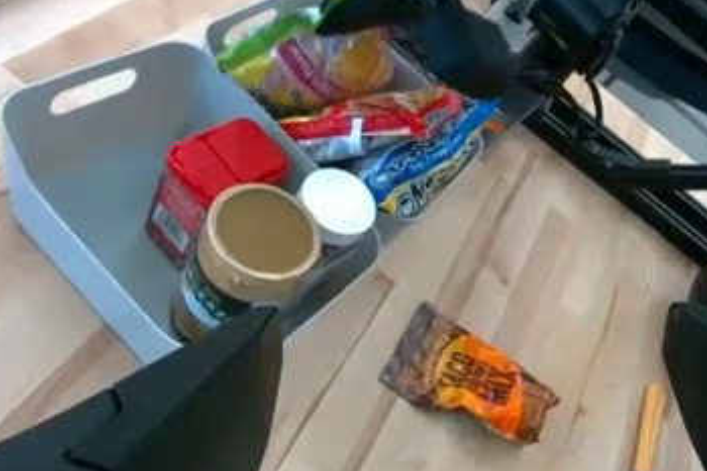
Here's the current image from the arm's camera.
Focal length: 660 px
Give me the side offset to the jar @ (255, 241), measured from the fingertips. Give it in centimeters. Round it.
Roughly 9 cm to the left for the jar @ (255, 241).

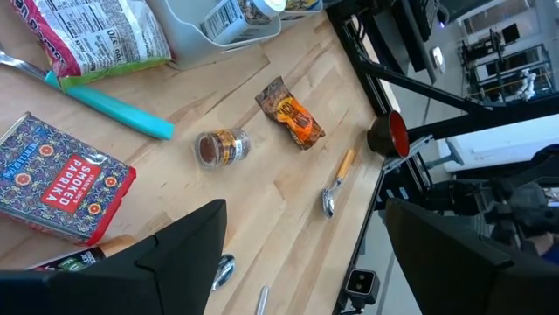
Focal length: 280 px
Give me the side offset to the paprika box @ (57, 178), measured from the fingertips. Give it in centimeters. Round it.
Roughly 16 cm to the left for the paprika box @ (57, 178).

